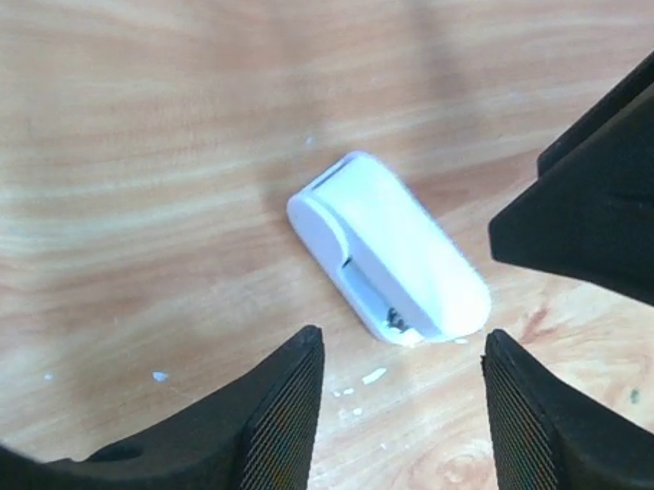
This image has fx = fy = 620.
what is distance of the spot at 485,413 to the camera
(1) 0.229 m (2) 0.130 m (3) 0.402 m
1
How far is the spot at 134,286 from where the picture was taken?
(1) 0.108 m (2) 0.187 m (3) 0.561 m (4) 0.324 m
2
Can you measure the spot at 485,413 to the spot at 499,74?
(1) 0.136 m (2) 0.573 m (3) 0.279 m (4) 0.067 m
1
Estimate the camera's range to the spot at 101,234.
(1) 0.106 m (2) 0.185 m
2
Quick sanity check: the spot at 499,74 more than 0.4 m out from the camera?
(1) No (2) Yes
1
The spot at 341,52 — depth?
(1) 0.458 m (2) 0.107 m (3) 0.222 m (4) 0.946 m
3
The spot at 134,286 to the spot at 101,234, how far?
(1) 0.031 m (2) 0.017 m
2
